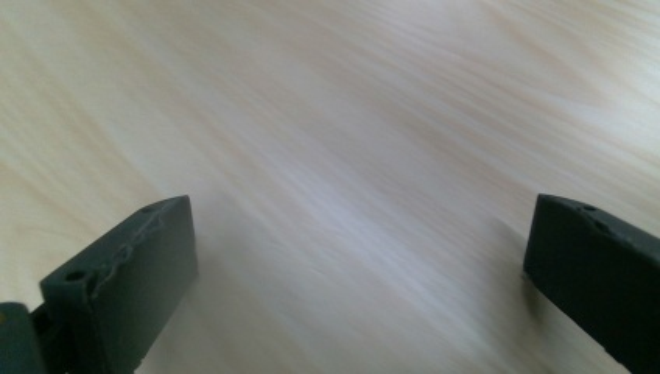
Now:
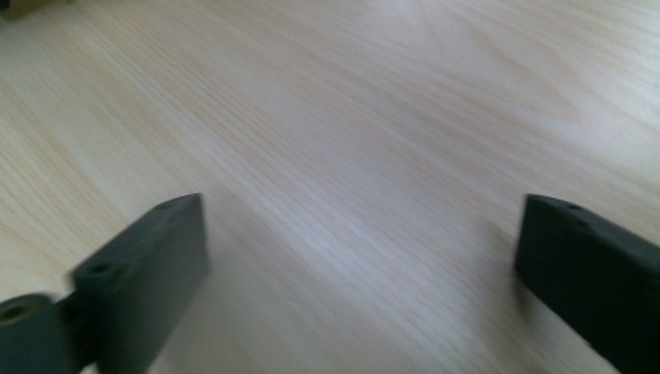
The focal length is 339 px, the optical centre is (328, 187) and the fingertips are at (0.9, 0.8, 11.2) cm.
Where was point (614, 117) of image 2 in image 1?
[638, 102]
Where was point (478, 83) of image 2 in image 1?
[502, 67]
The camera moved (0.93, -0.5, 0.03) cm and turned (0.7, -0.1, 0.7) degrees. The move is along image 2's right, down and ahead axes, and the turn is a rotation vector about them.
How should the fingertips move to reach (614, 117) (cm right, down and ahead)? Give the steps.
Same point in image 1: (638, 102)
Lens distortion: small
Without the rotation = (638, 102) rotated by (-0.7, 0.1, -0.7) degrees = (637, 102)
Shift in x = 637 - 614 = 23 px
Pixels from centre = 637 - 328 = 309 px
Depth = (focal length * move right - pixels from centre * move ahead) / shift = (339 * 0.93 - 309 * 0.03) / 23 = (315.27 - 9.27) / 23 = 306 / 23 = 13.3 cm
Right of the camera = (x - centre x) * depth / focal length = (614 - 328) * 13.3 / 339 = 11.2 cm
Down from the camera = (y - centre y) * depth / focal length = (117 - 187) * 13.3 / 339 = -2.7 cm
From the fingertips = (right, down, depth) - fingertips = (11.2, -2.7, 13.3) - (0.9, 0.8, 11.2) = (10.3, -3.5, 2.1) cm
If I closed now, would that point be between the fingertips? no
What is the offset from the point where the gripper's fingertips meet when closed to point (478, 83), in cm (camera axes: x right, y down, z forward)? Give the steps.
Same point in image 1: (502, 67)
Lens distortion: small
Without the rotation = (502, 67) rotated by (-0.7, 0.1, -0.7) degrees = (501, 69)
Shift in x = 501 - 478 = 23 px
Pixels from centre = 501 - 328 = 173 px
Depth = (focal length * move right - pixels from centre * move ahead) / shift = (339 * 0.93 - 173 * 0.03) / 23 = (315.27 - 5.19) / 23 = 310.08 / 23 = 13.5 cm
Right of the camera = (x - centre x) * depth / focal length = (478 - 328) * 13.5 / 339 = 6.0 cm
Down from the camera = (y - centre y) * depth / focal length = (83 - 187) * 13.5 / 339 = -4.1 cm
From the fingertips = (right, down, depth) - fingertips = (6.0, -4.1, 13.5) - (0.9, 0.8, 11.2) = (5.1, -4.9, 2.3) cm
If I closed now, would that point be between the fingertips? no
